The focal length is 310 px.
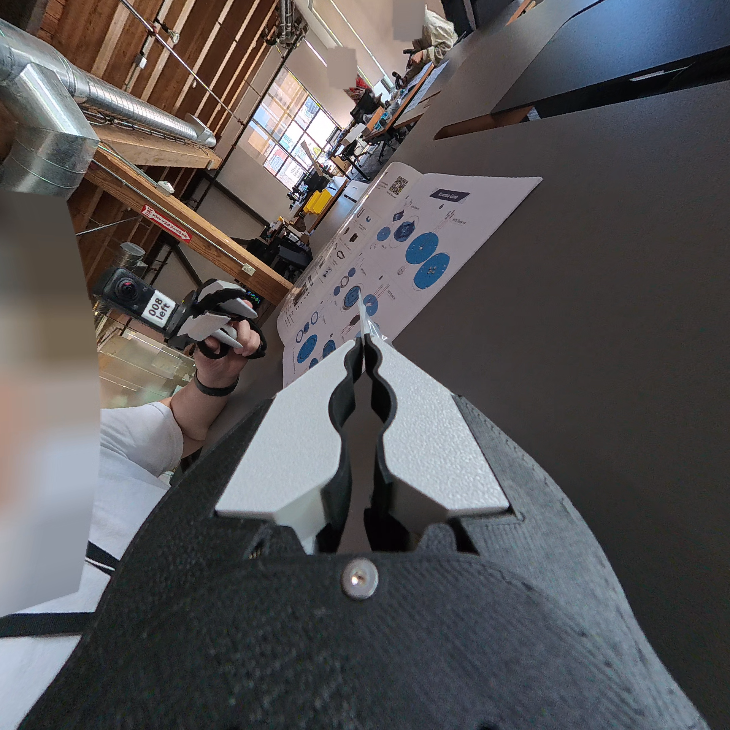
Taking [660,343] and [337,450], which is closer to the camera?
[337,450]

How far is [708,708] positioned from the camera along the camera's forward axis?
0.07 metres

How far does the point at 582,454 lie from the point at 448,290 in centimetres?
13.6

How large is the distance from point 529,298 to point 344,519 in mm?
156

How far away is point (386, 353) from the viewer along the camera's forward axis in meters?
0.12

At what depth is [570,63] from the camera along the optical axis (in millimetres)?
242

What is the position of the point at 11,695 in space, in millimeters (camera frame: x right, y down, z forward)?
(-258, 242, 224)

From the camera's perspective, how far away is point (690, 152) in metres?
0.13

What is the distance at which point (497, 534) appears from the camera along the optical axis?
6.0cm

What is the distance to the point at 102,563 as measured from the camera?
1.023 ft

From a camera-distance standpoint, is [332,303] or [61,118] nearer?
[332,303]

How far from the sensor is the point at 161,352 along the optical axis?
3.72 metres

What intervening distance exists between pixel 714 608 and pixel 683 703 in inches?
1.92

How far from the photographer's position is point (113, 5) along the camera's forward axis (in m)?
2.80

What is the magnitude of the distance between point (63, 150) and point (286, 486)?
10.443ft

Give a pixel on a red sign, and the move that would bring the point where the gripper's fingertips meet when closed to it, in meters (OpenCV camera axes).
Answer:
[165,223], offset (-1.993, -1.406, 2.916)

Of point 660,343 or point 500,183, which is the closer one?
point 660,343

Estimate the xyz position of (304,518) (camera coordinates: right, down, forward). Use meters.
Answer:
(-0.013, 0.034, 0.068)
